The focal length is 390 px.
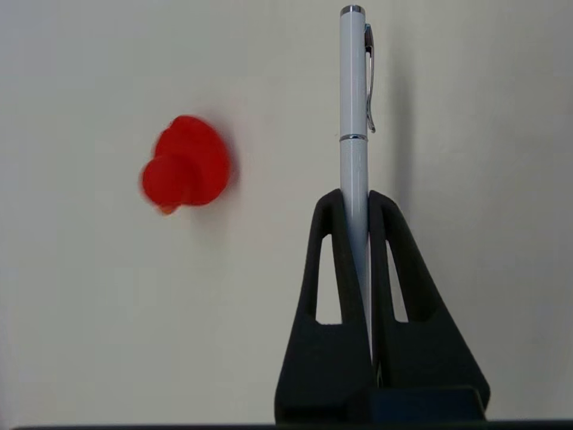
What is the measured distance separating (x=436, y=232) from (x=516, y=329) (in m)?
0.07

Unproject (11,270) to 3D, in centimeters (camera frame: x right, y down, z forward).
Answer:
(-21.6, 4.4, 32.7)

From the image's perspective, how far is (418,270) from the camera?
93mm

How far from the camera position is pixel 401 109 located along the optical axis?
18.7 centimetres

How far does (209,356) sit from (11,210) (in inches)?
7.43

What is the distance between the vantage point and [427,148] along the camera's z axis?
0.18 m

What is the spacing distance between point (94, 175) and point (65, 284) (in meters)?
0.09

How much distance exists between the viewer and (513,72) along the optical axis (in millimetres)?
164

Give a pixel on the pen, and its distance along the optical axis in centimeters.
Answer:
(354,119), 11.6 centimeters

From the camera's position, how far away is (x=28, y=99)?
28.3cm

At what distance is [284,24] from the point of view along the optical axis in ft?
0.66

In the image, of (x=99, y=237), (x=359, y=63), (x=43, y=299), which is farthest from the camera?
(x=43, y=299)

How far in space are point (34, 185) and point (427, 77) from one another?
0.28m

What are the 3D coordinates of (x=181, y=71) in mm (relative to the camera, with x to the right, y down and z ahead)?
(-60, -83, 232)

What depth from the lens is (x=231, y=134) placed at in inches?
8.93

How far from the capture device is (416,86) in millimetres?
182

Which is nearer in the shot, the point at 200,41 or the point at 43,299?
the point at 200,41

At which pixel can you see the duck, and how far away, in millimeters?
[186, 162], 208 millimeters

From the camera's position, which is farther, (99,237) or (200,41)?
(99,237)
